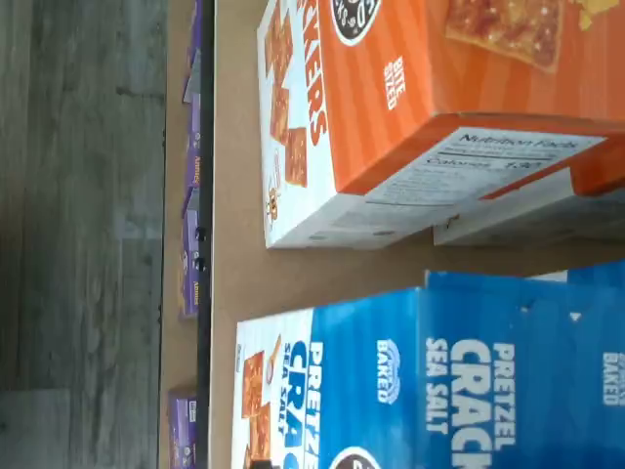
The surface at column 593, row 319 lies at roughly fifteen centimetres from the camera.
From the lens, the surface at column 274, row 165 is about thirty-two centimetres away.
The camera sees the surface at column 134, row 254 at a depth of one hundred two centimetres.
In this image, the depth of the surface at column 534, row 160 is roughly nineteen centimetres.
